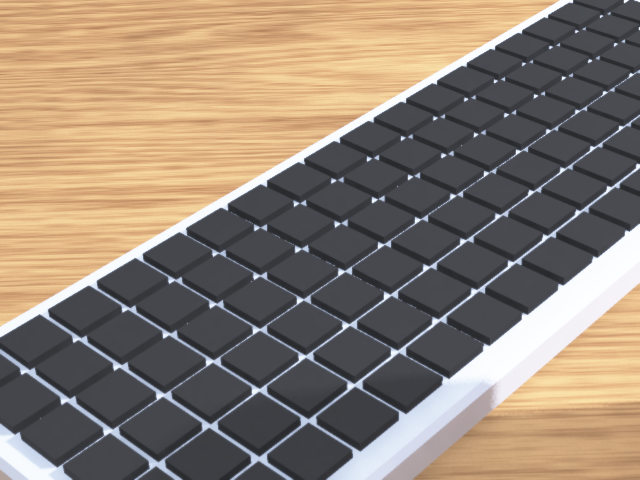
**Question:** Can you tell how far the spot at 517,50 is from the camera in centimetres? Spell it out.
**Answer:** fifty-one centimetres

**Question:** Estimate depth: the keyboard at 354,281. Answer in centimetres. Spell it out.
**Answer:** thirty-nine centimetres

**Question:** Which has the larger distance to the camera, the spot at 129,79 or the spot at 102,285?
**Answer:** the spot at 129,79

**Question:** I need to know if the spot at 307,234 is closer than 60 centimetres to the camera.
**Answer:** yes

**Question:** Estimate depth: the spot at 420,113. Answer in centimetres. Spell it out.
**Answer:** forty-eight centimetres

